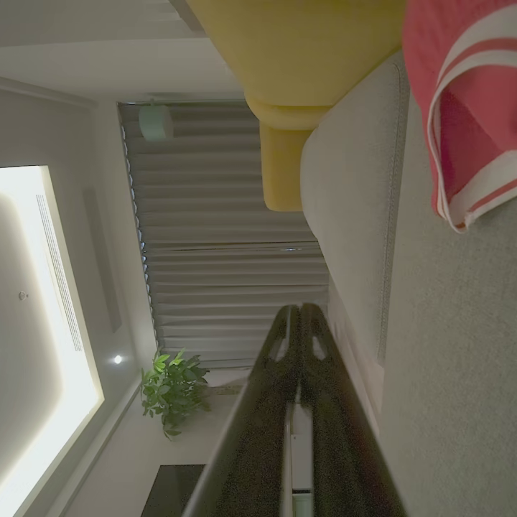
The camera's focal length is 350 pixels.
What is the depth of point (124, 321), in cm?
388.6
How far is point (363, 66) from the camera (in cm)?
75.6
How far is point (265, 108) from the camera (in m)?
1.555
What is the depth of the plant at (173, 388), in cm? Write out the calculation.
Real size ≈ 71.8 cm
Edges: (144, 412), (201, 367)
Apparent size = √((201 - 144)² + (412 - 367)²) = 73 px
Distance = focal length × real size / apparent size = 350 × 71.8 / 73 = 344.2 cm
